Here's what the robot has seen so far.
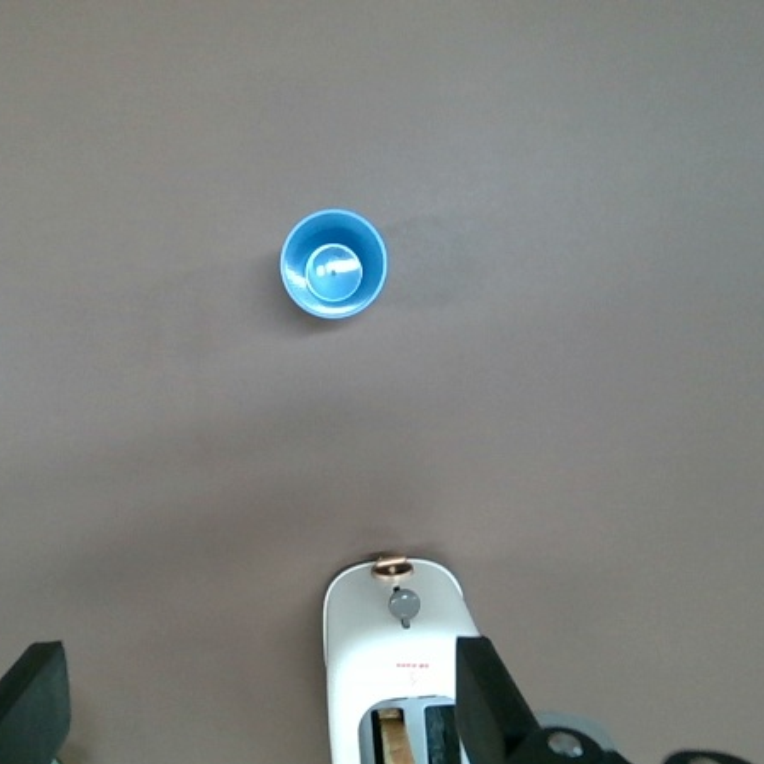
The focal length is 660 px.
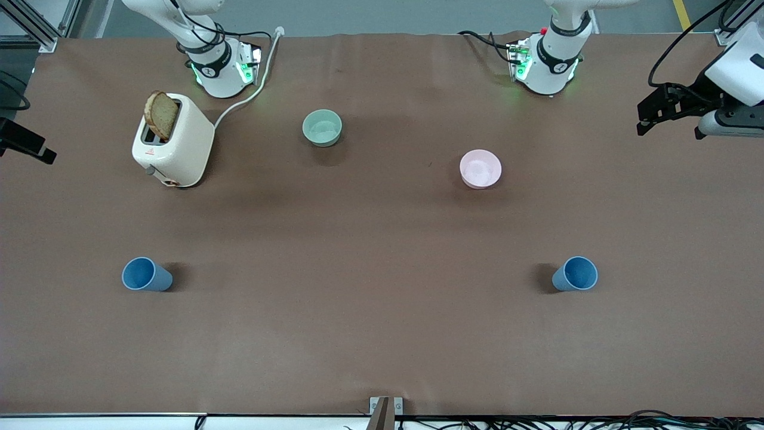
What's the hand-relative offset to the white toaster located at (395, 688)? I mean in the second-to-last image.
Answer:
right by 8.1 cm, down by 18.5 cm and forward by 30.8 cm
